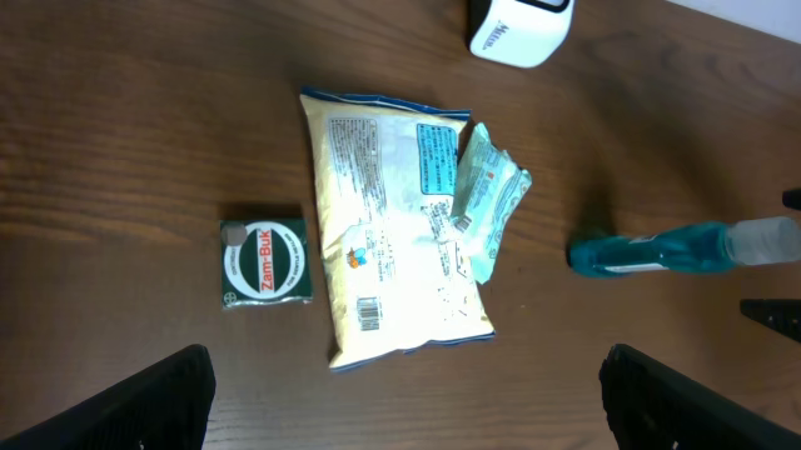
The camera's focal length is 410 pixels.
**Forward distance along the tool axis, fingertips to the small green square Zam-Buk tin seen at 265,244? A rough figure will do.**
0.19 m.

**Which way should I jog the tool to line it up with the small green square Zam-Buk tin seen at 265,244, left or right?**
Left.

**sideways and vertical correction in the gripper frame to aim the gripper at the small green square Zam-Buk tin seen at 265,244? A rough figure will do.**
Left 0.10 m, down 0.07 m.

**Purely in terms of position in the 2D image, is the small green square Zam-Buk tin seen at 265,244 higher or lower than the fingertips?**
Higher.

